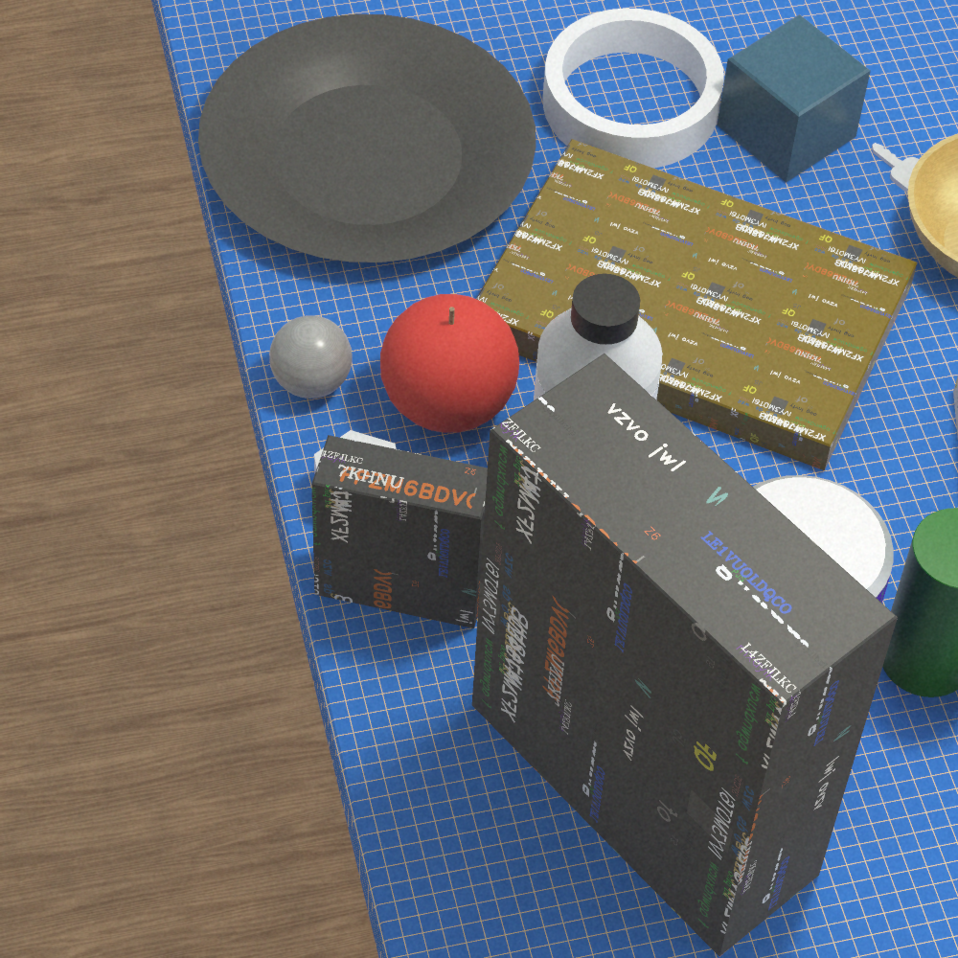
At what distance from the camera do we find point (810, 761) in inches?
40.10

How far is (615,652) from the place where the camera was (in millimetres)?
1035

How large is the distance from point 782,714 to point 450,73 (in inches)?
21.58

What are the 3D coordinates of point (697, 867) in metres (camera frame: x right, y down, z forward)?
(0.090, 0.159, 1.084)

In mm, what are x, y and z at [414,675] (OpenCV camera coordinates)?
(-29, 89, 1193)

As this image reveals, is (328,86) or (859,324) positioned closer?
(859,324)

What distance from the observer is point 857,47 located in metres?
1.435

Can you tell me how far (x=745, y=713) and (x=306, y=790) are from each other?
1.274 meters

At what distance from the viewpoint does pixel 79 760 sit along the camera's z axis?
87.49 inches

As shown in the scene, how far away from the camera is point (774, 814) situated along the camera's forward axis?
3.388ft

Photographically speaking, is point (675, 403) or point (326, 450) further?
point (675, 403)

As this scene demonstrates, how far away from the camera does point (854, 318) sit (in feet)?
4.255

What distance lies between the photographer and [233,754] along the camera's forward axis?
2.231 m

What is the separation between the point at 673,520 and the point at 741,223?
0.371m

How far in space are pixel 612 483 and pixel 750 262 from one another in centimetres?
34.2

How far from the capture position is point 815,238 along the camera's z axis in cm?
132.6

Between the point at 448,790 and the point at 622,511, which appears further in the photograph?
the point at 448,790
